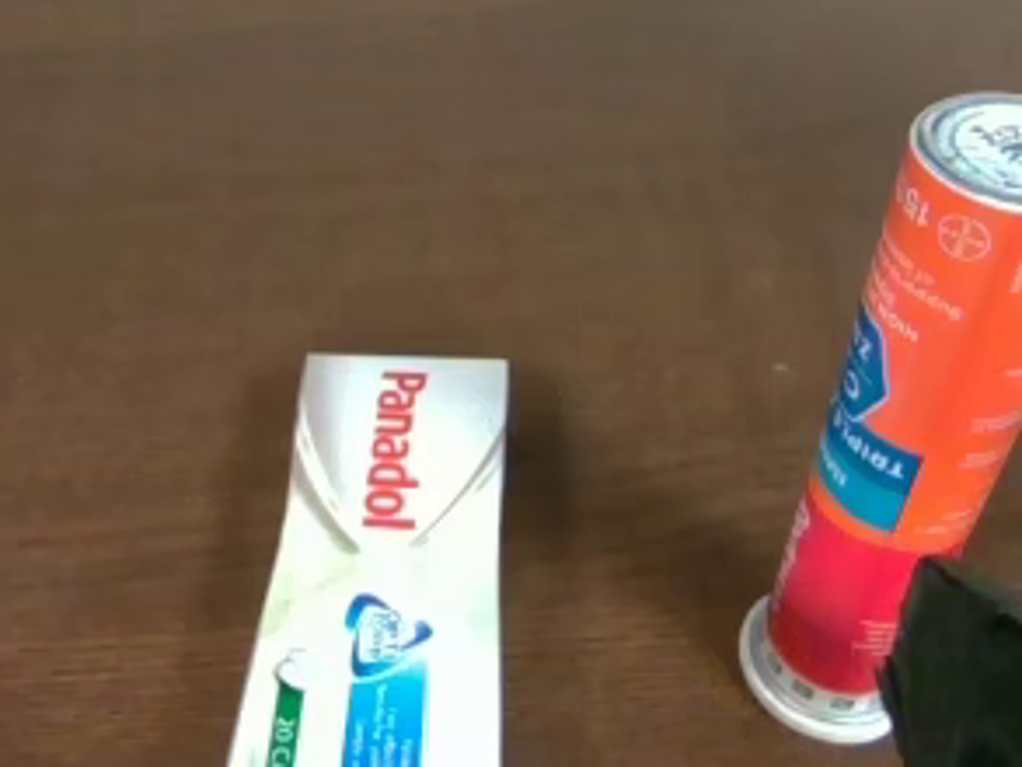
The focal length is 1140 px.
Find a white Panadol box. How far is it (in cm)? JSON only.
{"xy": [364, 758], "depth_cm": 20.3}
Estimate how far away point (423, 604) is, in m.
0.23
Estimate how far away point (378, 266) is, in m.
0.35
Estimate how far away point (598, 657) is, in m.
0.24
